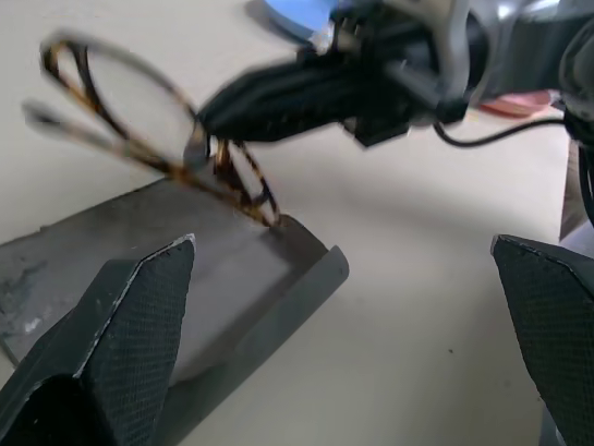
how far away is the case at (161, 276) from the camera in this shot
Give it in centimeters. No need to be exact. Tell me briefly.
Along the camera's viewing axis, the case at (161, 276) is 8 centimeters out.

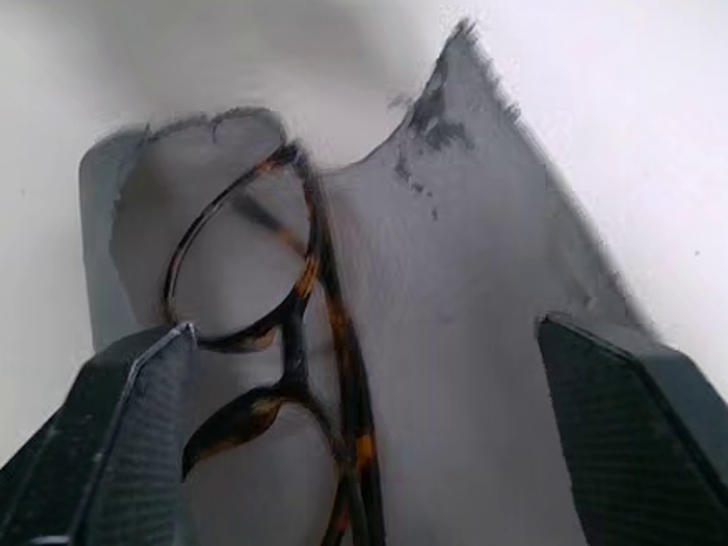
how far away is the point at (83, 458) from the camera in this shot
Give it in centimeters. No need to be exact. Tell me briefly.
Along the camera's viewing axis, the point at (83, 458) is 6 centimeters out.

